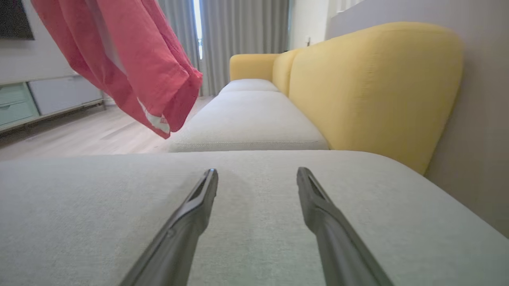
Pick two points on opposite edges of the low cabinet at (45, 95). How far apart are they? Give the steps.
Real size ≈ 34.1 cm
Edge pixels: (41, 80), (51, 115)
Size in the image = √((51 - 41)² + (115 - 80)²) = 36 px
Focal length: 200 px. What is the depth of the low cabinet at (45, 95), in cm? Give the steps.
Distance from the camera = focal length × real size / size in the image = 200 × 34.1 / 36 = 189.4 cm
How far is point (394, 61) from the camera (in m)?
0.496
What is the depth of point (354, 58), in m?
0.571
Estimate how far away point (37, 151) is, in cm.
143.7
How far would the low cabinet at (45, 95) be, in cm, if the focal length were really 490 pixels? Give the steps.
Distance from the camera = focal length × real size / size in the image = 490 × 34.1 / 36 = 464.1 cm
